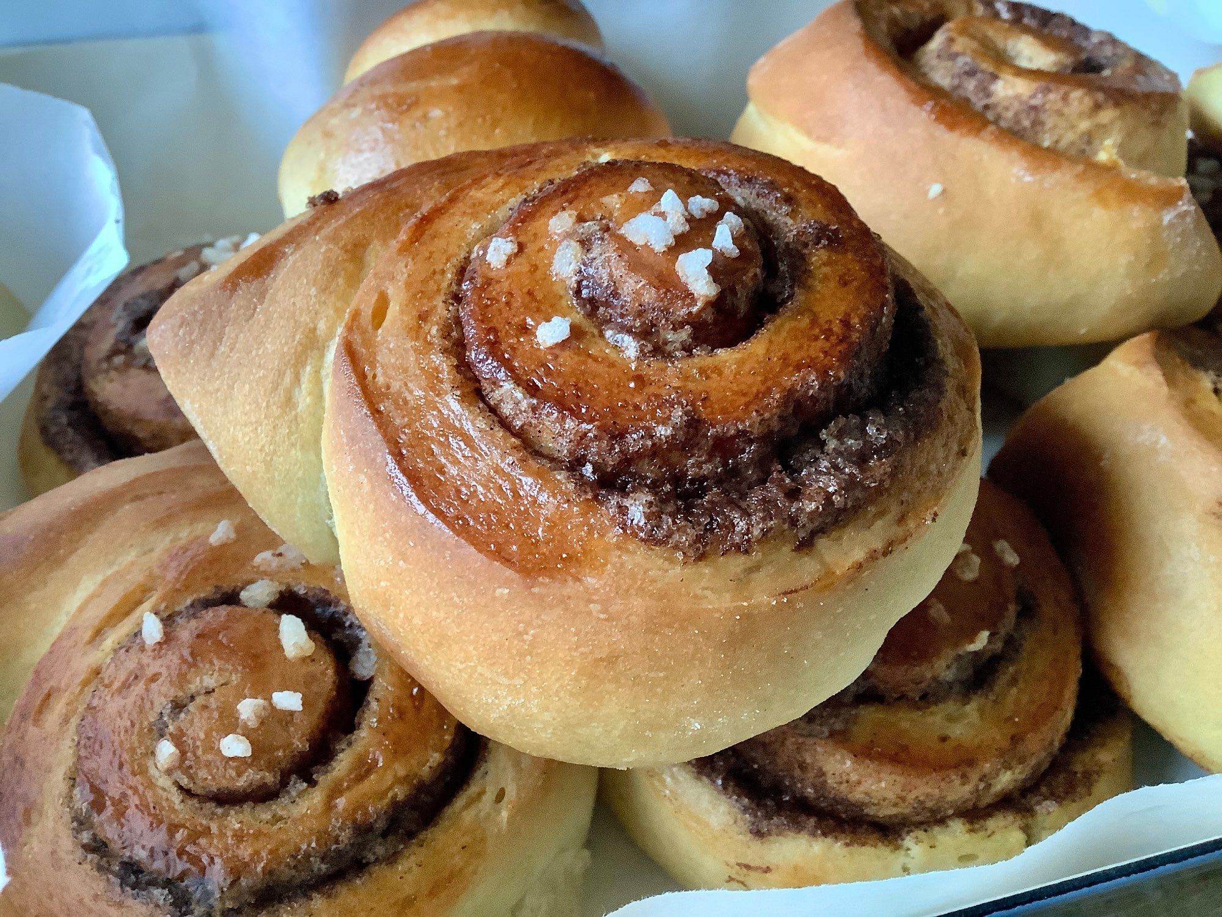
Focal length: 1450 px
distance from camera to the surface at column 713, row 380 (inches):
7
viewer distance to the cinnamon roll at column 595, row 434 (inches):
7
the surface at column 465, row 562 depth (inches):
7
